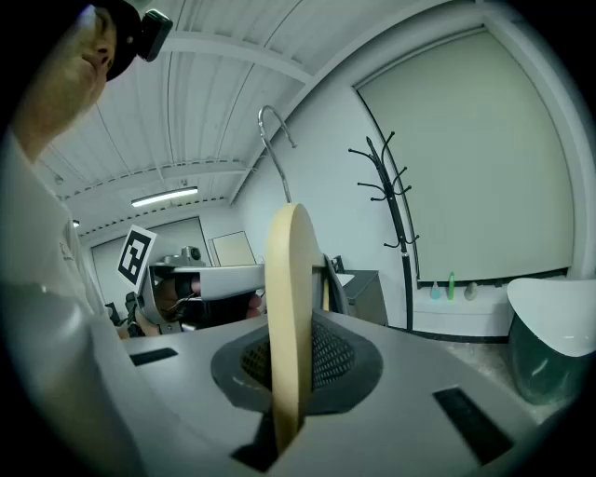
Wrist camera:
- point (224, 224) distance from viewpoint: 379 centimeters
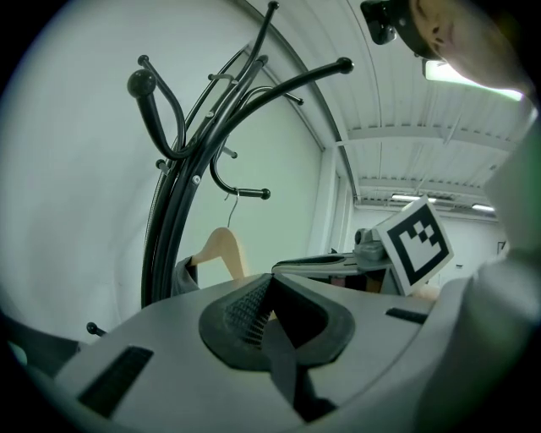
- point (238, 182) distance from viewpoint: 73 centimeters
